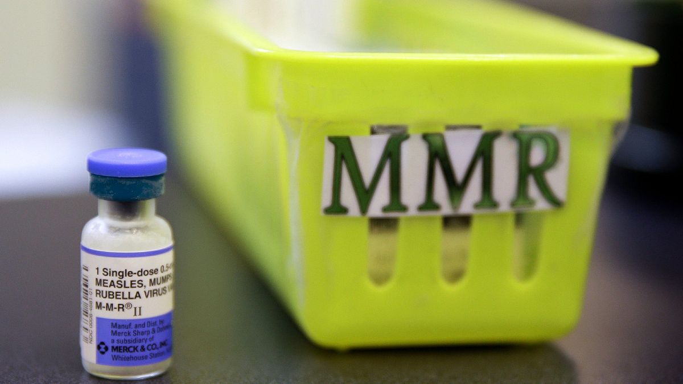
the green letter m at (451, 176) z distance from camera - 25.2 cm
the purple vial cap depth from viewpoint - 23.7 cm
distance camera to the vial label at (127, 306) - 23.9 cm
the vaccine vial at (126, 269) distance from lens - 23.8 cm
